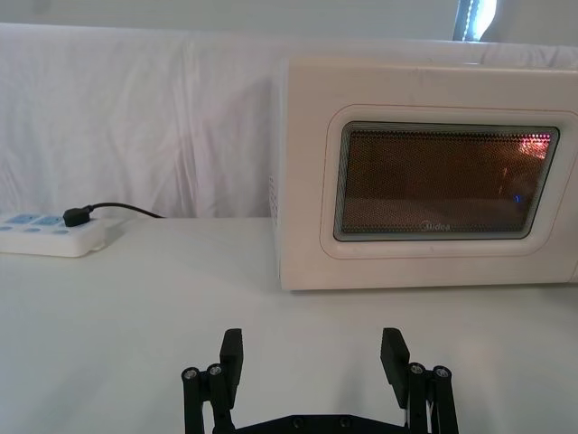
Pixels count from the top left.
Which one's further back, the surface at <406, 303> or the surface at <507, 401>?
From the camera's viewpoint, the farther of the surface at <406, 303> and the surface at <507, 401> is the surface at <406, 303>.

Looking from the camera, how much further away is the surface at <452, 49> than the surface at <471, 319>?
The camera's distance to the surface at <452, 49> is greater than its distance to the surface at <471, 319> by 26.4 centimeters.

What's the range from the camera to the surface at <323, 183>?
The surface at <323, 183> has a depth from the camera of 35.0 centimeters.

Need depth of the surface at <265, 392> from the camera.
In this image, the depth of the surface at <265, 392> is roughly 27.9 centimeters.

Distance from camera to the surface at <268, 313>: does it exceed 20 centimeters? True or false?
True.

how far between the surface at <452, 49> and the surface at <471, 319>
The vector from the surface at <452, 49> to the surface at <471, 319> has a length of 49.5 centimeters.

